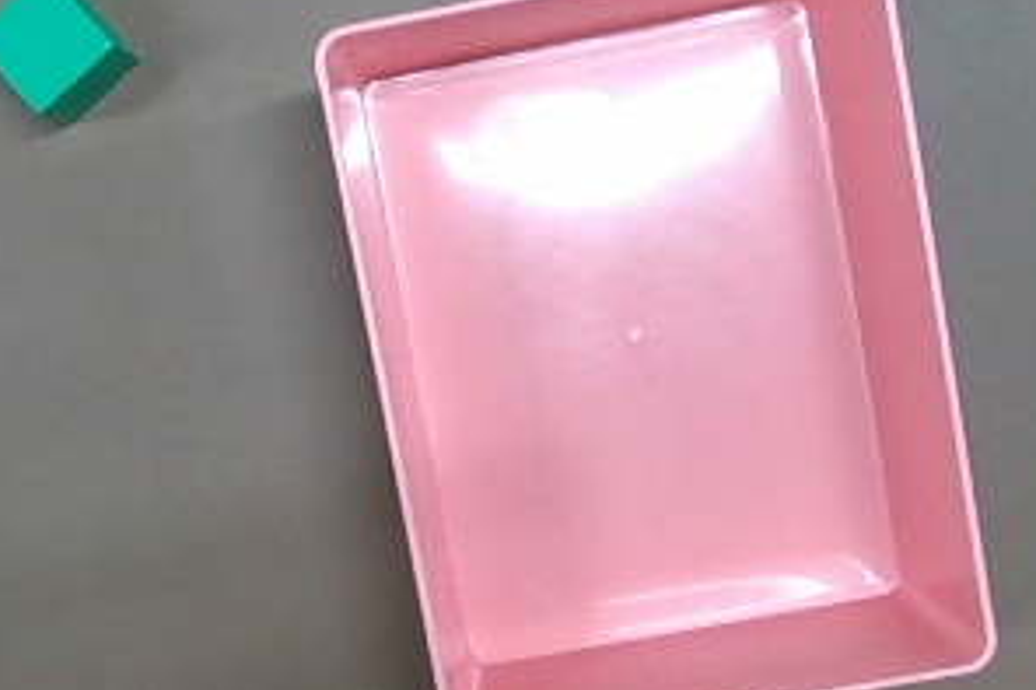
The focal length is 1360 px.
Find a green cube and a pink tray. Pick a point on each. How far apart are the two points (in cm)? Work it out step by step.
Green cube: at (50, 43), depth ≈ 61.9 cm
Pink tray: at (635, 197), depth ≈ 66.3 cm
Difference across the image ≈ 28.2 cm
Depth difference = 66.3 - 61.9 = 4.4 cm
Total distance = √(difference across the image² + depth difference²) = √(28.2² + 4.4²) = 28.5 cm
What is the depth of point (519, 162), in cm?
66.3
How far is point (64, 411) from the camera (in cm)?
68.7
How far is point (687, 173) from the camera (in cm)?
66.0
